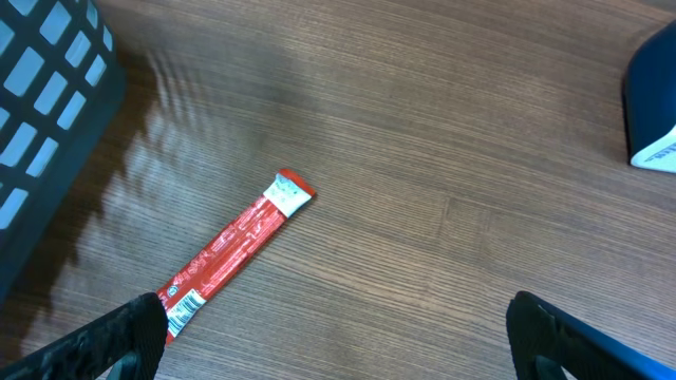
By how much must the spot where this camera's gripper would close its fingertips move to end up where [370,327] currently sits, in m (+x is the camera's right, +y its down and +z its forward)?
(0.024, 0.068, 0.159)

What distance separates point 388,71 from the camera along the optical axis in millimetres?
319

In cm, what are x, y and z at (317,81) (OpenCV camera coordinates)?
(-1.9, -9.8, 31.0)

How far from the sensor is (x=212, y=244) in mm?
253

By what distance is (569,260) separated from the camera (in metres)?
0.281

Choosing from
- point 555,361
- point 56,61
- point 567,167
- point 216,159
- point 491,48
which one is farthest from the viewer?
point 491,48

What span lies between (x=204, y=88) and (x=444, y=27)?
237mm

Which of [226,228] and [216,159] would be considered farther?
[216,159]

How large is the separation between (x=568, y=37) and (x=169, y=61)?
1.282ft

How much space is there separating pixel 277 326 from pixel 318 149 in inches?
5.64

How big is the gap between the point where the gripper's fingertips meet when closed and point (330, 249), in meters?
0.173

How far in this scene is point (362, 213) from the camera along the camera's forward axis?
0.914 feet

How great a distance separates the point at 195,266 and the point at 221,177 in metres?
0.072

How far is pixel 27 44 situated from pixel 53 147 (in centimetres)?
6.9

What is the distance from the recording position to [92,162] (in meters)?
0.273

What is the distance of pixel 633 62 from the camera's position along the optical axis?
1.027 ft

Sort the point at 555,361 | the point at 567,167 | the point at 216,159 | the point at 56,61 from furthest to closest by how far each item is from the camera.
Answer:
the point at 567,167 → the point at 216,159 → the point at 56,61 → the point at 555,361

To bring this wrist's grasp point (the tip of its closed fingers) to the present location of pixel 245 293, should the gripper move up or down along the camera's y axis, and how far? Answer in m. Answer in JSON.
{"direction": "down", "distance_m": 0.043}

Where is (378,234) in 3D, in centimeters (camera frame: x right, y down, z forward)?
(3.2, 3.5, 27.4)

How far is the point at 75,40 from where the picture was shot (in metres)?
0.213

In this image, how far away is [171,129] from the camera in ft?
0.939

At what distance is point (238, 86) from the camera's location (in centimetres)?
30.2

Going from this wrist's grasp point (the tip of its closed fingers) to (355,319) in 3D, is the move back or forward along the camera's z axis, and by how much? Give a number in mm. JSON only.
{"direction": "forward", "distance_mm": 160}

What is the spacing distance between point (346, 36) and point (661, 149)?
0.286m

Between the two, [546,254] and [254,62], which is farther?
[254,62]

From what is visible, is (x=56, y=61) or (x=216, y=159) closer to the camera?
(x=56, y=61)

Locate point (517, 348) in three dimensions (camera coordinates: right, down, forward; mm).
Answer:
(48, 42, 91)
